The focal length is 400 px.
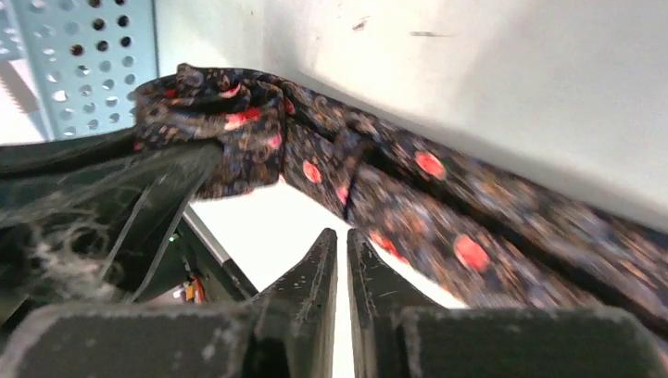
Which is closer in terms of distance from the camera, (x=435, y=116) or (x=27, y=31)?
(x=435, y=116)

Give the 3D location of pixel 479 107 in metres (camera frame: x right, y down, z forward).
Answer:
(0.052, -0.029, 0.140)

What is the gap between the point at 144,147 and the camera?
0.17 meters

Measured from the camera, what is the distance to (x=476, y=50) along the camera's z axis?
0.13m

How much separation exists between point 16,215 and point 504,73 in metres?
0.16

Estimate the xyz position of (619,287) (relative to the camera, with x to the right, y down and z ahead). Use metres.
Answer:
(0.089, 0.031, 0.121)

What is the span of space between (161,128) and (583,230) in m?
0.16

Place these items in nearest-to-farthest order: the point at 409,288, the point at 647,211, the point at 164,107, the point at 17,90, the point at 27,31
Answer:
the point at 409,288, the point at 647,211, the point at 164,107, the point at 27,31, the point at 17,90

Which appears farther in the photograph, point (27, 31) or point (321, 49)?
point (27, 31)

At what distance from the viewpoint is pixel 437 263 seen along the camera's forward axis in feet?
0.54

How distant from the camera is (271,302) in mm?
80

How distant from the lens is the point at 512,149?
137 millimetres

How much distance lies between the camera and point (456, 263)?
6.27 inches

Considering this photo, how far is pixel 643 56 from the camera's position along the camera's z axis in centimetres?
10.2

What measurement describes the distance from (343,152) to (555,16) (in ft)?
0.33

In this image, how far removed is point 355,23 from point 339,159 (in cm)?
6.1

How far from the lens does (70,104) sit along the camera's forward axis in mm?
274

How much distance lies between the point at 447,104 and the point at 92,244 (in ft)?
0.49

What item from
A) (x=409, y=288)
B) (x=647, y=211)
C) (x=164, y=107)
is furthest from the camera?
(x=164, y=107)

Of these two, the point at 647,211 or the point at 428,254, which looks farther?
the point at 428,254

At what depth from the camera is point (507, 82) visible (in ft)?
0.43

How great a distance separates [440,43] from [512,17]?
0.087 ft

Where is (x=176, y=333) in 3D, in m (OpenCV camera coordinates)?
(-0.014, 0.013, 0.035)
